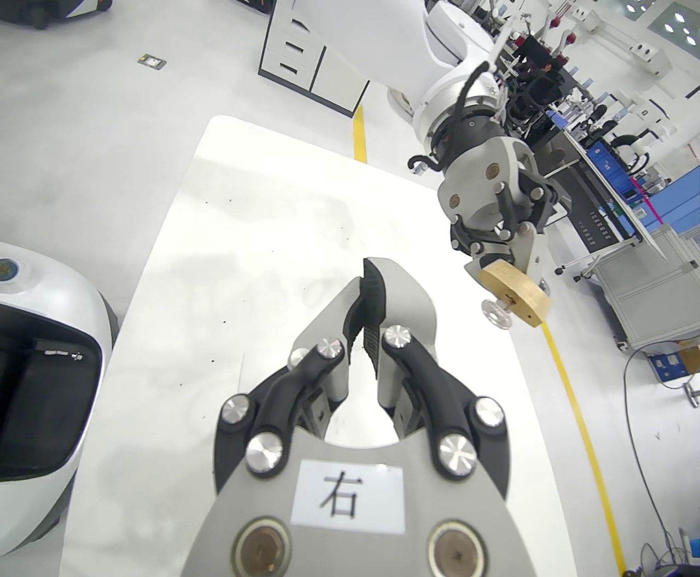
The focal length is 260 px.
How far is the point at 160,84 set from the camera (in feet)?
4.60

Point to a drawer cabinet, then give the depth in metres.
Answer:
[310,70], 1.922 metres

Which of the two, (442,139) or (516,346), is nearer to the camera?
(442,139)

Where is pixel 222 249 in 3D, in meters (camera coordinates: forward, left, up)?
(0.343, 0.179, 0.033)

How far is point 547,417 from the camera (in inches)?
61.44

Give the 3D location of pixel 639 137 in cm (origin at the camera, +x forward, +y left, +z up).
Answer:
(288.0, -331.4, 161.3)

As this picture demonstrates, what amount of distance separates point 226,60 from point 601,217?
3630mm

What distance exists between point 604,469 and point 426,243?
2195mm

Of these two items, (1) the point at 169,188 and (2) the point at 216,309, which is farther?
(1) the point at 169,188

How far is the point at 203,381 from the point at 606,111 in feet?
16.62

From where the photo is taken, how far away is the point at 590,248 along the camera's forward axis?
2.62 m

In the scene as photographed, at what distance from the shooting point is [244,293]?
1.070 feet

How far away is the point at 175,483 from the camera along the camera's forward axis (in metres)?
0.21

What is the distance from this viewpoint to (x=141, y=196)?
1050 mm

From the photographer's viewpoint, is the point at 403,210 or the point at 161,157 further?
the point at 161,157

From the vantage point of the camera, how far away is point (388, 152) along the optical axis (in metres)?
2.27

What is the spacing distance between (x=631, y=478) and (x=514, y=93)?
16.057 ft

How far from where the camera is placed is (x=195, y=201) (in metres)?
0.36
